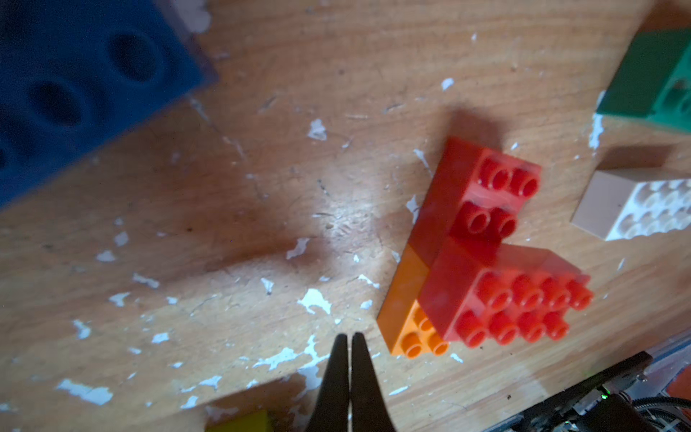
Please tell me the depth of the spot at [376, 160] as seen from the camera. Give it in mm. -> 92
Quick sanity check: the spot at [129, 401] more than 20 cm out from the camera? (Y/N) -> N
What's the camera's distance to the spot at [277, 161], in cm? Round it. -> 8
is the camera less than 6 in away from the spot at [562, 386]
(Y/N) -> N
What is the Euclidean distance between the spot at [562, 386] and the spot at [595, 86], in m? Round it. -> 0.32
